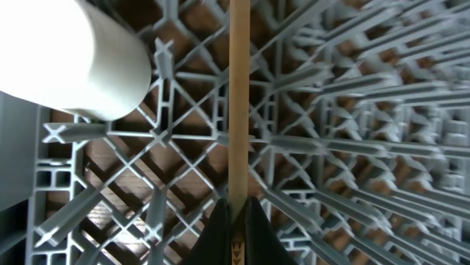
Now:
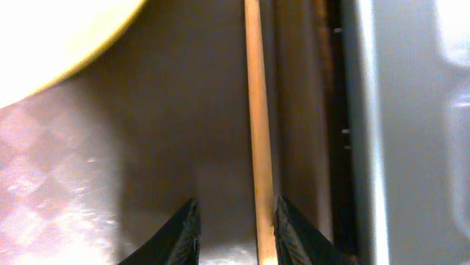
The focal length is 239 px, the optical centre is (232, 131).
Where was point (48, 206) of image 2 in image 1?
out of view
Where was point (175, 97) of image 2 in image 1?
out of view
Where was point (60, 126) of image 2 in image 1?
out of view
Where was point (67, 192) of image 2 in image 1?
out of view
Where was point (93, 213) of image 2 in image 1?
out of view
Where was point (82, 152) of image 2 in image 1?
out of view
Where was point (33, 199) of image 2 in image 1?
out of view
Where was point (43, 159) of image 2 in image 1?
out of view
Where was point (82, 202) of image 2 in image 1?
out of view
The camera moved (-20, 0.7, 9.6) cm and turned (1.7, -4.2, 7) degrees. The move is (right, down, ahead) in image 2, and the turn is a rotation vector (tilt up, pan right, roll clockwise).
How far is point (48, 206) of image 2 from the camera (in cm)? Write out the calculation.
In image 1: out of view, so can't triangulate
Depth: about 9.0 cm
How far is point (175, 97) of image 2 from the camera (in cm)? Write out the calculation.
In image 1: out of view, so can't triangulate
Depth: about 10.0 cm
